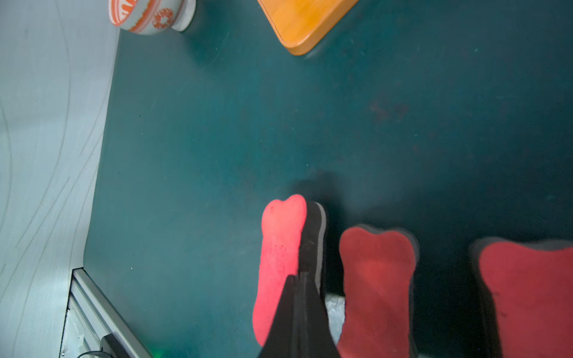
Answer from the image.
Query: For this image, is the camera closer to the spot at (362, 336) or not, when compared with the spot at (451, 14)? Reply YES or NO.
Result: YES.
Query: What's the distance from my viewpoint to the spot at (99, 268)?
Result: Around 32.6 cm.
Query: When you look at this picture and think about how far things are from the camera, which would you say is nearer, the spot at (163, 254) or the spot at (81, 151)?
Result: The spot at (163, 254).
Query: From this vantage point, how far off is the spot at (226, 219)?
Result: Around 18.5 cm.
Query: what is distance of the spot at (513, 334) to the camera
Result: Around 7.1 cm.
